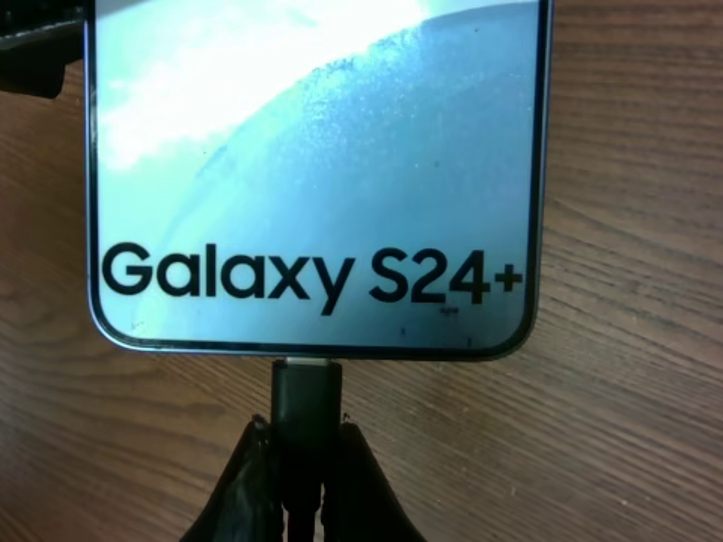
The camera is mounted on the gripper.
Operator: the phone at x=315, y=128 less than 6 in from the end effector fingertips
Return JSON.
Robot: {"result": true}
